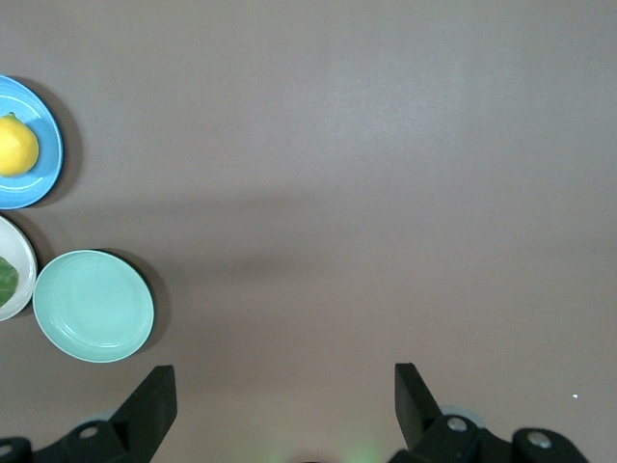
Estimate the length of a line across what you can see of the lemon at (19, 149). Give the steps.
Actual size ≈ 7.6 cm
Edge pixels: (19, 121), (19, 174)
Size in pixels = 174 - 121 = 53 px
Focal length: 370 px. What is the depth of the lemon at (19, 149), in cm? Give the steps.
Depth = focal length · actual size / size in pixels = 370 · 7.6 / 53 = 53.1 cm
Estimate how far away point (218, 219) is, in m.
0.593
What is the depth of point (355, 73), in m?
0.539
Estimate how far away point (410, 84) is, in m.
0.541
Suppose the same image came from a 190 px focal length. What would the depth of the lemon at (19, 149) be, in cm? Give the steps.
Depth = focal length · actual size / size in pixels = 190 · 7.6 / 53 = 27.2 cm
